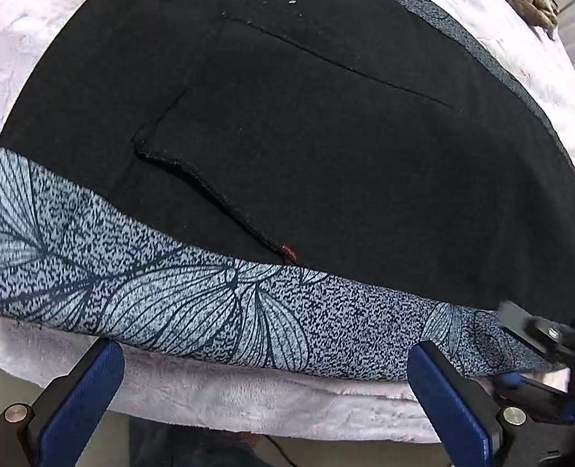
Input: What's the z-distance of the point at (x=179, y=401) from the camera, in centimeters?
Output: Around 13.9 cm
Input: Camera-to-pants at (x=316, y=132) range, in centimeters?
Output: Around 18.0 cm
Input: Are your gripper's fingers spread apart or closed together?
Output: Open, spread apart
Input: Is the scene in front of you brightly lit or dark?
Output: Bright
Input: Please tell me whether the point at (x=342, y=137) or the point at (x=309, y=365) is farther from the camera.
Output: The point at (x=342, y=137)
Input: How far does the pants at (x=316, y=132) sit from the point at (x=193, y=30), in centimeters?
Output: Around 9.0 cm
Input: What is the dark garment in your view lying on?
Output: The dark garment is lying on a rumpled whitish cloth.
